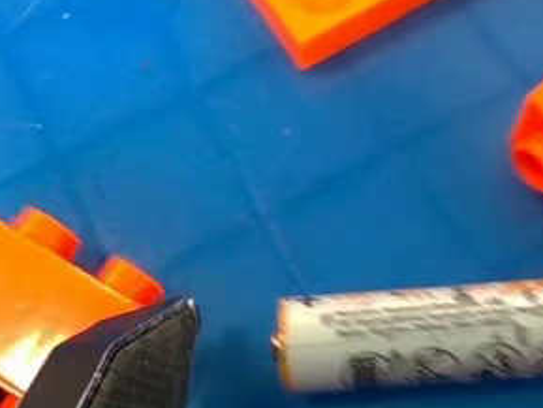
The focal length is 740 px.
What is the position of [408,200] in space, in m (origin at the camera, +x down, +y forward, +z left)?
(-0.001, 0.119, -0.022)

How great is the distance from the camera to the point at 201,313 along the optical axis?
4.49 inches

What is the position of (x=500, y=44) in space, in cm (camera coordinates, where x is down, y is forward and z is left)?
(-2.8, 12.9, -4.0)

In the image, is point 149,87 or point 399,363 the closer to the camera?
point 399,363

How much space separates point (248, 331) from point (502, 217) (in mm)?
44

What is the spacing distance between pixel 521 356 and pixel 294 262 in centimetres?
3.8

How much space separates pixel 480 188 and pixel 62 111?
71mm

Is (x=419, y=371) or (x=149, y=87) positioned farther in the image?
(x=149, y=87)

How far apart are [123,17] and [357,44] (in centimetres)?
4.2

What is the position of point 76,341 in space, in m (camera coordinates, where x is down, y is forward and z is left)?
(0.014, 0.078, 0.020)

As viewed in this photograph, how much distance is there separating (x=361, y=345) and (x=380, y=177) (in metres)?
0.033

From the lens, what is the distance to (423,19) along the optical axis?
0.132m

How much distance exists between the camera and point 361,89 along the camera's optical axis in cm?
12.8

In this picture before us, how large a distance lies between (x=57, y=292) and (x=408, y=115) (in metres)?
0.063

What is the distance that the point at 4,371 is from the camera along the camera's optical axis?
9.7 cm

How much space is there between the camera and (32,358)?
9.8 centimetres

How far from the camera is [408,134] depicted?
12.4cm

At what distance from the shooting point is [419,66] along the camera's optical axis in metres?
0.129

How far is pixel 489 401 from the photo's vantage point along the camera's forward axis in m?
0.104

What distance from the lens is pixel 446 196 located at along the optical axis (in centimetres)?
11.9
